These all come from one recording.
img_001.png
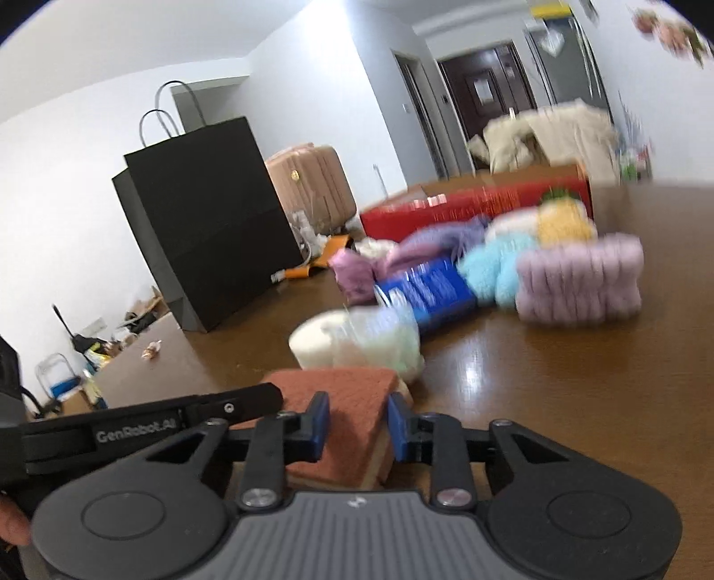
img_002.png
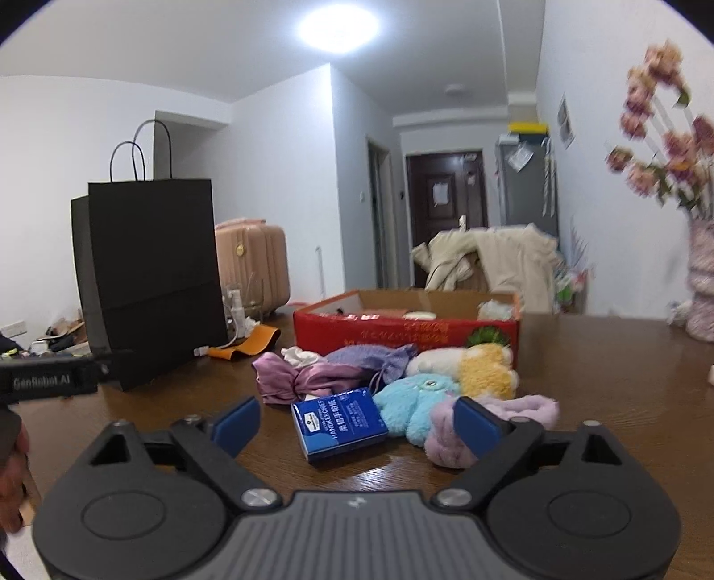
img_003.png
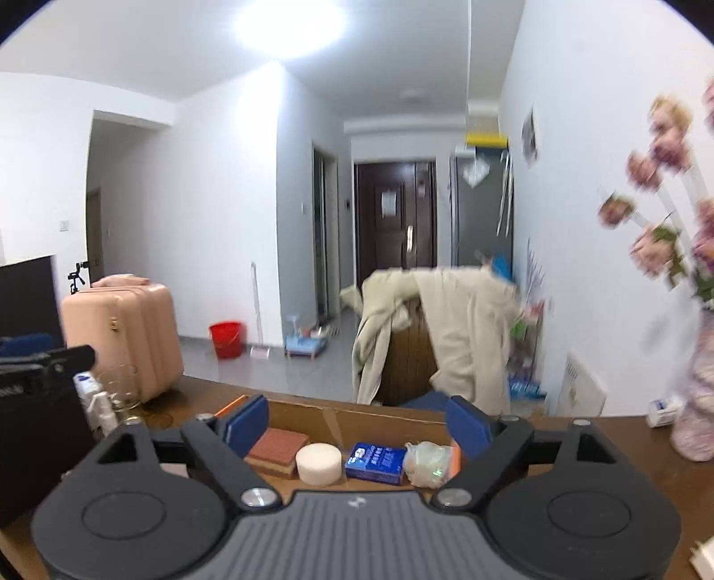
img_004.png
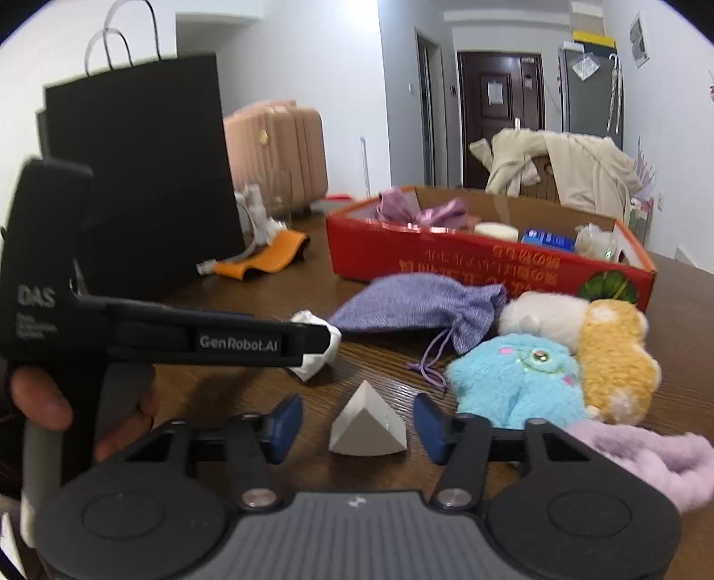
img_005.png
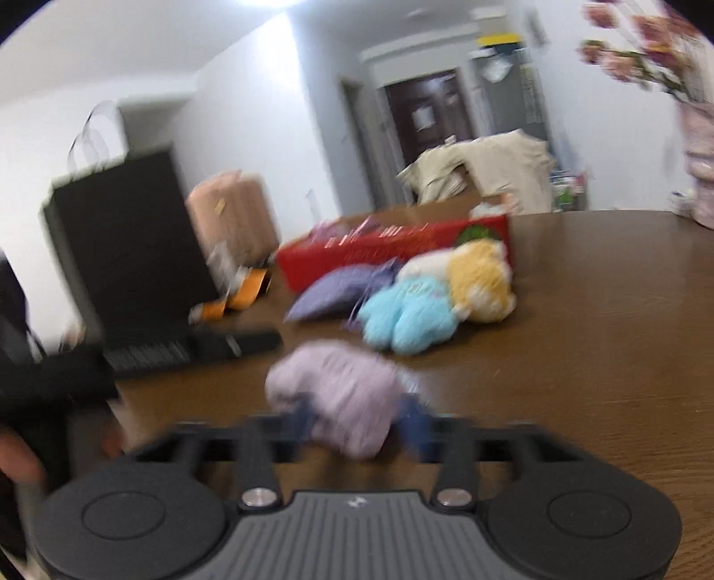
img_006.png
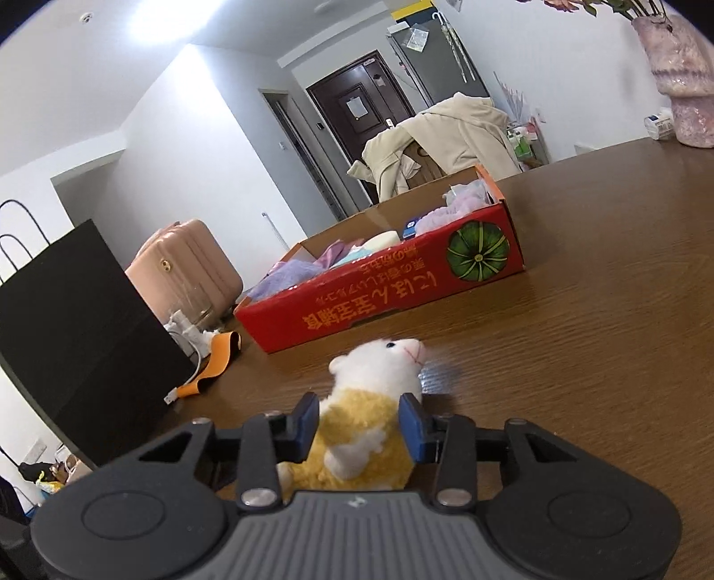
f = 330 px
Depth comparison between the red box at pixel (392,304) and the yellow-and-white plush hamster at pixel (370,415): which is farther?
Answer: the red box
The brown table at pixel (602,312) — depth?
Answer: about 19 centimeters
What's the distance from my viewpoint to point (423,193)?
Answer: about 47 centimeters
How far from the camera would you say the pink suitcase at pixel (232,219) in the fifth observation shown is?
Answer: about 71 centimeters
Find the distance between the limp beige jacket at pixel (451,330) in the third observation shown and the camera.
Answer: about 103 centimeters
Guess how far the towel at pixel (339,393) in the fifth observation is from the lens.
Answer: about 14 centimeters
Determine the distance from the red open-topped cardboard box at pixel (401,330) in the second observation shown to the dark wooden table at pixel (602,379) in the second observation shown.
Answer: about 28 centimeters
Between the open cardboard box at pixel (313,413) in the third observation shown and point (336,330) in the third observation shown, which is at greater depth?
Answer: point (336,330) in the third observation shown
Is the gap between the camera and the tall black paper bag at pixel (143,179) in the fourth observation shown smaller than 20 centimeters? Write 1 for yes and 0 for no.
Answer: 0
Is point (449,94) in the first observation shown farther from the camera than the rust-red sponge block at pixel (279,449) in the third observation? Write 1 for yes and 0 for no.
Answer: 1
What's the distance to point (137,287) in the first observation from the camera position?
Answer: about 226 centimeters
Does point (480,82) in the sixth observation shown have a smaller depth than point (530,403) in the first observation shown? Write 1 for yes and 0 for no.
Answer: 0
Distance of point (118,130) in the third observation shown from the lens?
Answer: about 257 centimeters
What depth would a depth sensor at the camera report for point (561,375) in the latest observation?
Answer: about 18 centimeters
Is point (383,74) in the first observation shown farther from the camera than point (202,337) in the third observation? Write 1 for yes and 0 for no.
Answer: 0
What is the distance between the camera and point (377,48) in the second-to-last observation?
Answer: about 345 centimeters
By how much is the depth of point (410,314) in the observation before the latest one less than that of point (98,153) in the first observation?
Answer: 156 centimeters
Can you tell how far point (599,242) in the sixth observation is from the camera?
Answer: about 25 centimeters
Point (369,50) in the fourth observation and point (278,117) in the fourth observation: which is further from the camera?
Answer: point (369,50) in the fourth observation
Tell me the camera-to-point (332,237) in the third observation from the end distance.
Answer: about 35 centimeters
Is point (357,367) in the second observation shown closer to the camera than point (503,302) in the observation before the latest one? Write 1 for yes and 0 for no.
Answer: 0
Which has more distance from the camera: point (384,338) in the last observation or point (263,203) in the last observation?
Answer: point (263,203) in the last observation
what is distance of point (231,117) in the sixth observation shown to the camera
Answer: about 234 centimeters
